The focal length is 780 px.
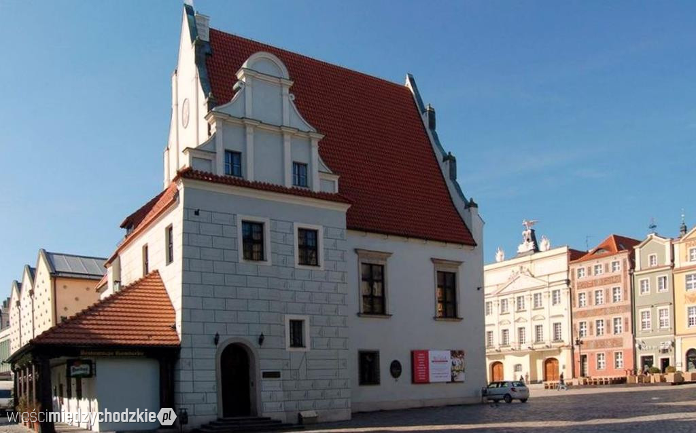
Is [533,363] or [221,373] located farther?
[533,363]

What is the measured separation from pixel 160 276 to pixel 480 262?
1465 cm

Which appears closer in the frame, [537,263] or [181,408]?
[181,408]

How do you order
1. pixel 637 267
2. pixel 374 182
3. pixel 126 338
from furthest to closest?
1. pixel 637 267
2. pixel 374 182
3. pixel 126 338

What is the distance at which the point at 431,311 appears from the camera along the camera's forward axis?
3167 centimetres

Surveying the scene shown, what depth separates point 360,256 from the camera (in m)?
29.7

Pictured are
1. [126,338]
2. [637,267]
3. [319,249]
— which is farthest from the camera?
[637,267]

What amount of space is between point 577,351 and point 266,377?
51.4 meters

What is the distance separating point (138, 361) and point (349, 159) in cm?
1277

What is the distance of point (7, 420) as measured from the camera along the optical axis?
3303 cm

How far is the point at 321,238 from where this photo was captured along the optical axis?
88.0ft

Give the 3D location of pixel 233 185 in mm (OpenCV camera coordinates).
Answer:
(-3614, -976, 24625)

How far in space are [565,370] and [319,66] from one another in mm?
46388

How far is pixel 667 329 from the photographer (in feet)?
206

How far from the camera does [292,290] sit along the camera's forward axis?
25781 millimetres

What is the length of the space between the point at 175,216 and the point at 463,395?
1506 cm

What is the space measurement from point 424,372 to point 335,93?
12.4m

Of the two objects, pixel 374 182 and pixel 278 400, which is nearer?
pixel 278 400

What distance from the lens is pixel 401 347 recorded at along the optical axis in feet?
99.8

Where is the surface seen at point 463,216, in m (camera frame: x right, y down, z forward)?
(5.13, -0.02, 34.53)

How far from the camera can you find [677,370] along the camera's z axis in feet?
190

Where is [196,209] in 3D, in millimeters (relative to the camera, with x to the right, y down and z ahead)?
(-4659, -219, 23938)

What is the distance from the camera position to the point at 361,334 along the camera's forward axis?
2928cm
